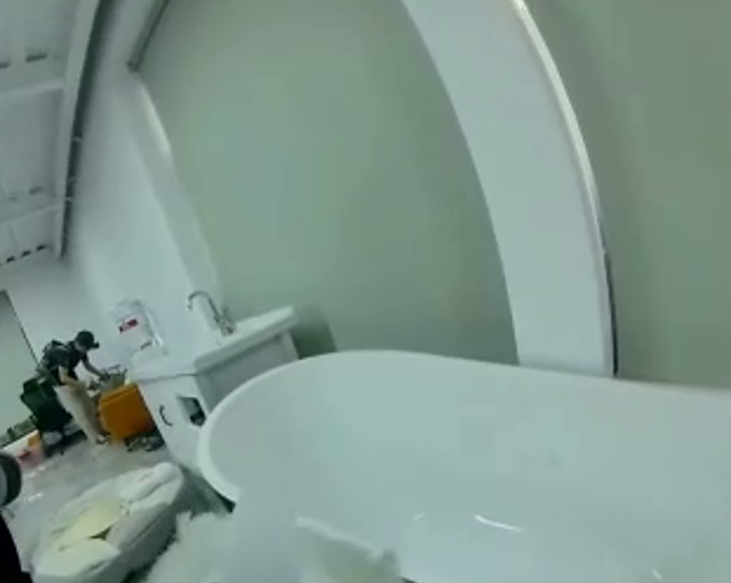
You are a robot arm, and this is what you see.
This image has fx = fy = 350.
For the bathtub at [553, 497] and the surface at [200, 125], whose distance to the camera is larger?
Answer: The surface at [200, 125].
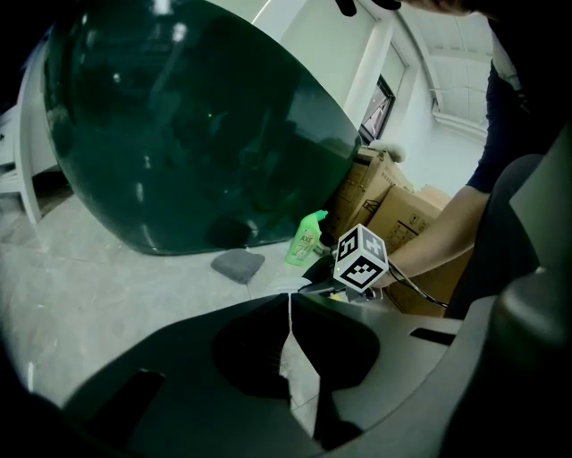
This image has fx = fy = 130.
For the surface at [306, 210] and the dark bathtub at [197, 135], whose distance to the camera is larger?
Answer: The surface at [306, 210].
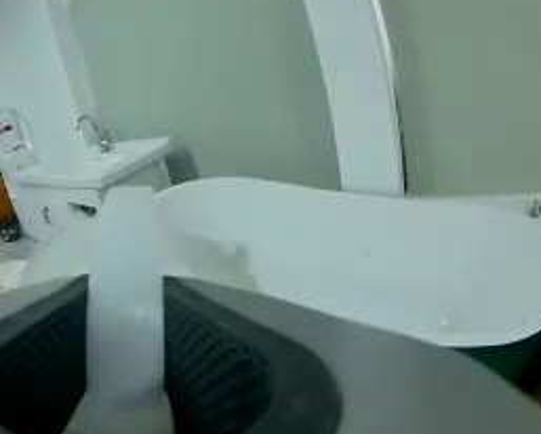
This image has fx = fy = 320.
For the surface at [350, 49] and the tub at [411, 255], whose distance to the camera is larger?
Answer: The tub at [411, 255].
